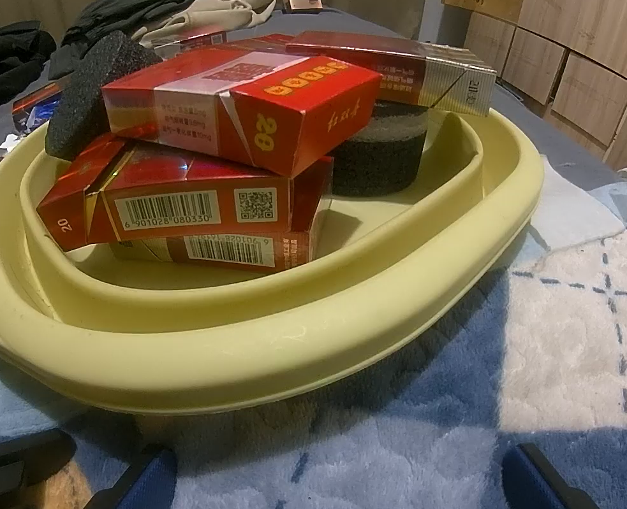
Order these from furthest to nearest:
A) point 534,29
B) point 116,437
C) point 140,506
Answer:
point 534,29, point 116,437, point 140,506

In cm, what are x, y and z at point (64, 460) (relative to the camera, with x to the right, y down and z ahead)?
(-8.4, 6.2, 9.9)

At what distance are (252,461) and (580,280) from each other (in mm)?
152

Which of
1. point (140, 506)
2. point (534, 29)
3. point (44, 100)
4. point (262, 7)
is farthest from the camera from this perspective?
point (534, 29)

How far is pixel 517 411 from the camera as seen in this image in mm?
108

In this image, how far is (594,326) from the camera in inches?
5.10

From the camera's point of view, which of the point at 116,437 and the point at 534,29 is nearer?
the point at 116,437

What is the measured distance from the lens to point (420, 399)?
0.112 metres

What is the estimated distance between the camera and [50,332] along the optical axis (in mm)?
83

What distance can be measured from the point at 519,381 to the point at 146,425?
126 mm

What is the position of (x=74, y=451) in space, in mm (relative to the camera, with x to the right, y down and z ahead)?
(-81, 60, 102)

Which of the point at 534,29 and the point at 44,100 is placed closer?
the point at 44,100

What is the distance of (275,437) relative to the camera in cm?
10.6

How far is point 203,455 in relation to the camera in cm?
10.2

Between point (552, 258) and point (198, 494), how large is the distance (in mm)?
170

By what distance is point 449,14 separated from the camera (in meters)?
1.855

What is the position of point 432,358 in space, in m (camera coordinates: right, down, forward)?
(0.039, 0.034, 0.122)

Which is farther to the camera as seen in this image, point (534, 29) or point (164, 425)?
point (534, 29)

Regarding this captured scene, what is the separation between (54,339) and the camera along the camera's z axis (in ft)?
0.268

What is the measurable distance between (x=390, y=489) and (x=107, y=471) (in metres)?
0.087

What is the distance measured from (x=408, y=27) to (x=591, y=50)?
3.146 feet

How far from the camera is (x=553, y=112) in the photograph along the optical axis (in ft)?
5.100
